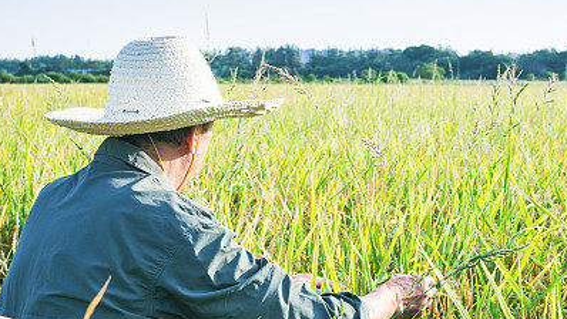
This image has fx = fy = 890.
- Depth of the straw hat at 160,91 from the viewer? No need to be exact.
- around 150 centimetres
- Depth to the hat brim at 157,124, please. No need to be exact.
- around 147 centimetres
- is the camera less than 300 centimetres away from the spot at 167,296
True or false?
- true
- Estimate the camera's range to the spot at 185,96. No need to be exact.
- around 150 centimetres
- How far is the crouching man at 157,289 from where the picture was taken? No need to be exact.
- around 142 centimetres
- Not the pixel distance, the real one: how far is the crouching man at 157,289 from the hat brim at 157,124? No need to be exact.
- around 28 centimetres
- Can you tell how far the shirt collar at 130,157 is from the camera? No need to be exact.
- around 147 centimetres
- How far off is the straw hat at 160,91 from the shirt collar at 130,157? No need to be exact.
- around 12 centimetres
